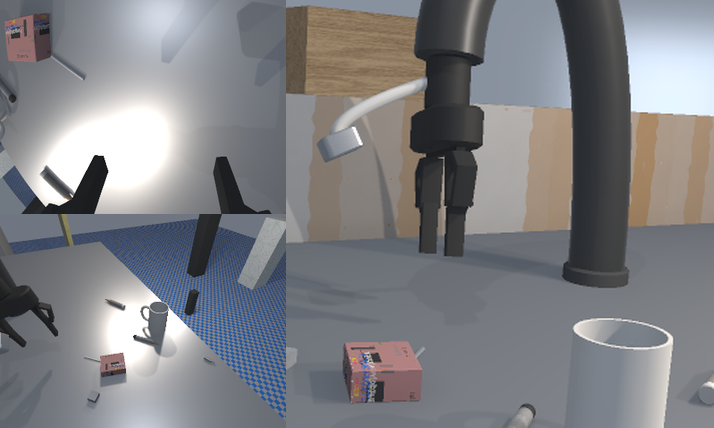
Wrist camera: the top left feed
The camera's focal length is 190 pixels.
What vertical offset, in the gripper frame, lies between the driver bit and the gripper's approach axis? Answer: From the hand camera's perspective, the driver bit is offset from the gripper centerline by 54 millimetres up.
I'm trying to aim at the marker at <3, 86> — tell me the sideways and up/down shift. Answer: Depth aside, aligning with the marker at <3, 86> needs a move of 284 millimetres to the left and 22 millimetres up.
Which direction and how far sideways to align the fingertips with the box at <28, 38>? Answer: The lateral offset of the box at <28, 38> from the gripper fingertips is 156 millimetres to the left.
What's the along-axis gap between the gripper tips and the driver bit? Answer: The along-axis distance from the fingertips to the driver bit works out to 91 millimetres.
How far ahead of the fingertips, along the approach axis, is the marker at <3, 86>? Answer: Projected onto the approach axis, the distance from the fingertips to the marker at <3, 86> comes to 116 millimetres.
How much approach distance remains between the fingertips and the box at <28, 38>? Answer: The forward distance from the fingertips along the approach axis to the box at <28, 38> is 76 millimetres.
